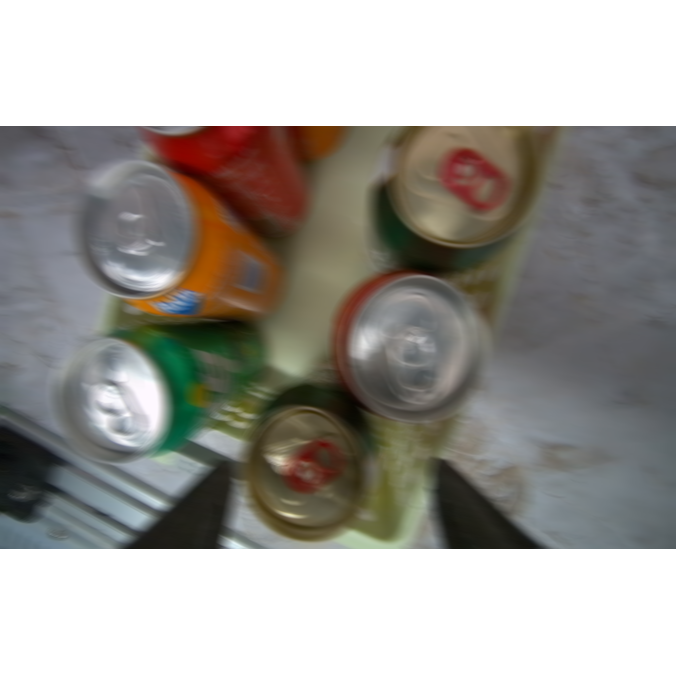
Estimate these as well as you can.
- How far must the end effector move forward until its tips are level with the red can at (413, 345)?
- 0.8 in.
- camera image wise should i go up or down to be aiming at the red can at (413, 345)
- Up.
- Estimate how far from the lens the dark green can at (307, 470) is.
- 3.9 in.
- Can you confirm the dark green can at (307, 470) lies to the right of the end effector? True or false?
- False.
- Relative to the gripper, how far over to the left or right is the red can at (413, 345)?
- Right by 1.2 in.
